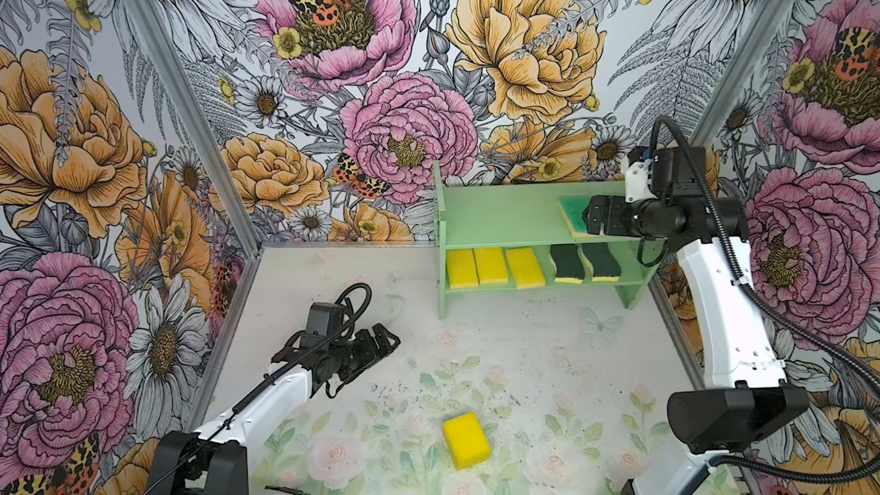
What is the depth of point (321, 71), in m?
0.905
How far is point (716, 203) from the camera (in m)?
0.482
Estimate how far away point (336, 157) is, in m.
1.063
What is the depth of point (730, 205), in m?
0.513
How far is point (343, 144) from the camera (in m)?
1.036
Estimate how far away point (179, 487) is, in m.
0.459
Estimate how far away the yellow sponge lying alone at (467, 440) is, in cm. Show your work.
Endpoints: (458, 417), (476, 464)
True size ≈ 10.2 cm
Apparent size = √((476 − 458)² + (464 − 417)²) = 50 px
Focal length ≈ 410 px
Distance = focal length × true size / apparent size = 410 × 10.2 / 50 = 83.6 cm
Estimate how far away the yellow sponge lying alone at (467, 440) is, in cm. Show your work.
Endpoints: (449, 447), (485, 434)
True size ≈ 7.9 cm
Apparent size = √((485 − 449)² + (447 − 434)²) = 38 px
Distance = focal length × true size / apparent size = 410 × 7.9 / 38 = 85.2 cm
